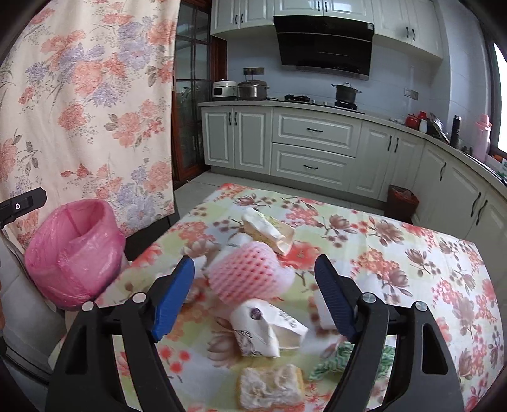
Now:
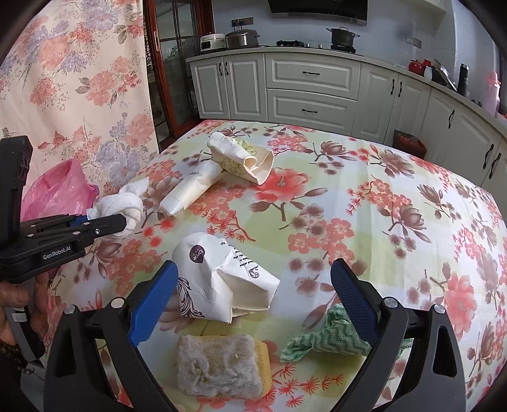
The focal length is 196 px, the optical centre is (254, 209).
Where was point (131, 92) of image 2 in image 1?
[155, 138]
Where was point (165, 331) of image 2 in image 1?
[219, 367]
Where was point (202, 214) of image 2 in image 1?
hidden
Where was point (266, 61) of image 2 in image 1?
[274, 116]
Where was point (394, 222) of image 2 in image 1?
[384, 283]
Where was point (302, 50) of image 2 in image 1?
[308, 107]
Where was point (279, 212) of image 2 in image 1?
[300, 279]
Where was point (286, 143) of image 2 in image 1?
[301, 216]
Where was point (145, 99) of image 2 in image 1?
[167, 148]
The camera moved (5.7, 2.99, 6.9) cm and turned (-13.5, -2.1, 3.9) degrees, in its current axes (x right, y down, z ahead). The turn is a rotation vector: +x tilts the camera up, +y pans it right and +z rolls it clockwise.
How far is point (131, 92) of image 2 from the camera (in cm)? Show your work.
In image 1: (155, 138)
Lens distortion: too large to triangulate
Depth by eye ≈ 46.8 cm
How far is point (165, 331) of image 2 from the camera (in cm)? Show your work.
In image 1: (219, 367)
Lens distortion: too large to triangulate
Depth by eye ≈ 13.7 cm
